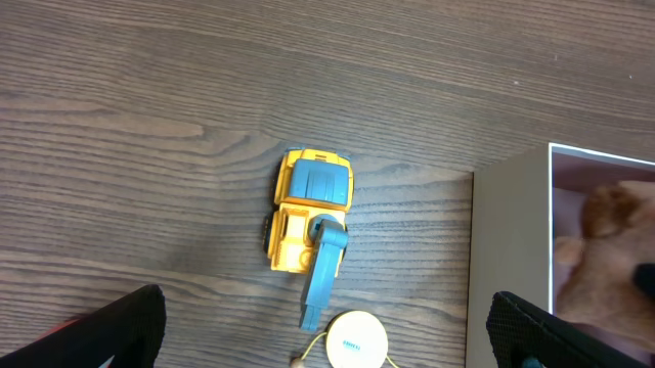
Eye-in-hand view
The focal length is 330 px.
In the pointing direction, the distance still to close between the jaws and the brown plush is 9.0 centimeters.
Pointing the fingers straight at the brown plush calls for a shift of 18.0 centimeters right and 9.2 centimeters down.
